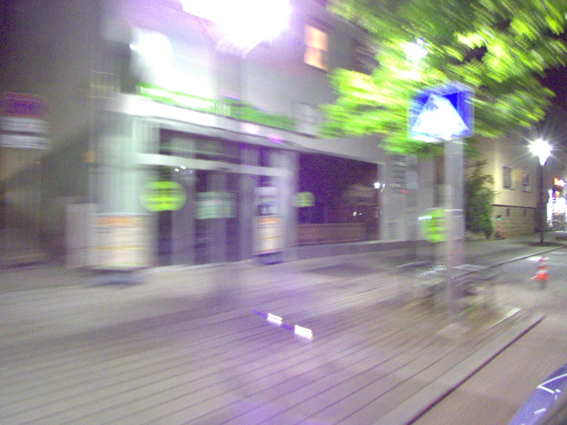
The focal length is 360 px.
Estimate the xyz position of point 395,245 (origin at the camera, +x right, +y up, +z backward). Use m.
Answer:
(3.99, -1.13, -13.22)

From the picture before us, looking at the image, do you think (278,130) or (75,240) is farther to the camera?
(278,130)

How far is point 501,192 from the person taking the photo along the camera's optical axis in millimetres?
20890

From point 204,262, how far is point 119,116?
13.1ft

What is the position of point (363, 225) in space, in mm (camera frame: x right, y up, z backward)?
(2641, -404, -12249)

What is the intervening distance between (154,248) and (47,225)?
343 centimetres

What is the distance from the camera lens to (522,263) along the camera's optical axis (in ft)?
34.6

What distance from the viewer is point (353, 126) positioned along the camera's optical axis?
6.39 metres

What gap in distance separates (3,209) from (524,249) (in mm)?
20284

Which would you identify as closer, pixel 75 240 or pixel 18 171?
pixel 75 240

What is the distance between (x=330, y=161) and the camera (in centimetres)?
1429

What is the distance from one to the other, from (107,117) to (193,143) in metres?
2.17

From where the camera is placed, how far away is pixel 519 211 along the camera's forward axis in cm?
2318

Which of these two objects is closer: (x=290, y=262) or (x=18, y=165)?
(x=290, y=262)

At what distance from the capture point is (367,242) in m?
12.0

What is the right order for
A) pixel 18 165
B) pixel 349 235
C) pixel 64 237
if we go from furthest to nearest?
pixel 18 165
pixel 349 235
pixel 64 237

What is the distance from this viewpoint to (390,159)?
1302 centimetres

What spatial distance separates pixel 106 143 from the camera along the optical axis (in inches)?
251

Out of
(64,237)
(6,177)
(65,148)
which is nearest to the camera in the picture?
(64,237)

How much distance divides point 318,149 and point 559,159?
1206 inches

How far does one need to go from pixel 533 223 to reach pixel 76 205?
2785 cm

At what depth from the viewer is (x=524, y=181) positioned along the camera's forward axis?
23894mm

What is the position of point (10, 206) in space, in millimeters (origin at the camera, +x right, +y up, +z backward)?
(-12160, 276, -15322)
